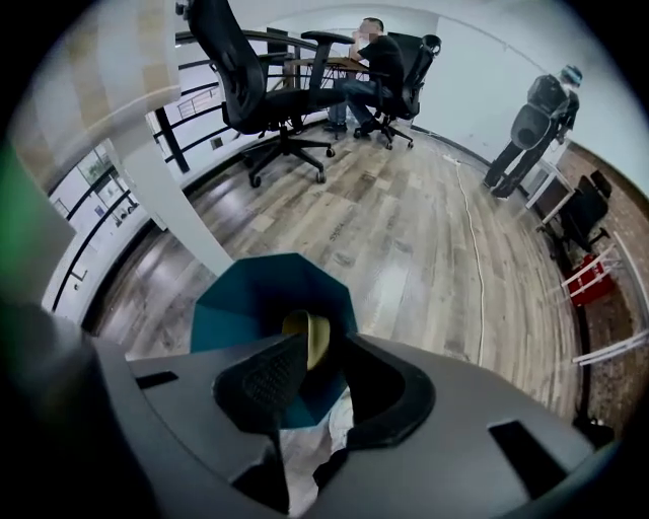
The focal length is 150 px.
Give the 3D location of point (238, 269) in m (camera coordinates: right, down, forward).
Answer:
(-0.138, 0.020, 0.216)

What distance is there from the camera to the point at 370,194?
0.805 meters

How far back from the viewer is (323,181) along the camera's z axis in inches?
32.53

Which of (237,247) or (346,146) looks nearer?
(237,247)

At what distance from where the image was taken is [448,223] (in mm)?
731

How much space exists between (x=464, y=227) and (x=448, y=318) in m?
0.627

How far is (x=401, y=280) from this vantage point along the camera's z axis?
527mm

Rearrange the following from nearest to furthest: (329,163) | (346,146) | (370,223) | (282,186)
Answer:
(370,223) → (282,186) → (329,163) → (346,146)

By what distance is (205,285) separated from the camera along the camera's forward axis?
479 millimetres

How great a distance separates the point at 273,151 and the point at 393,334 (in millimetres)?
1057

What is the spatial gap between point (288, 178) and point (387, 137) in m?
1.157

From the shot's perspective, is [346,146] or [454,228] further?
[346,146]

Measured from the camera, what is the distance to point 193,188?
0.764 metres

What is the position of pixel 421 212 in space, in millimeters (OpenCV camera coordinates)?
(521, -246, 758)

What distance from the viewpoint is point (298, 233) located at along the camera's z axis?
0.619 m

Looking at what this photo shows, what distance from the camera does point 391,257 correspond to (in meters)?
0.579

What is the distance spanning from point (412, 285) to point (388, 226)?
0.959ft

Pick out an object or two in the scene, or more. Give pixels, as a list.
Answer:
- bin [248,304]
- container [306,325]
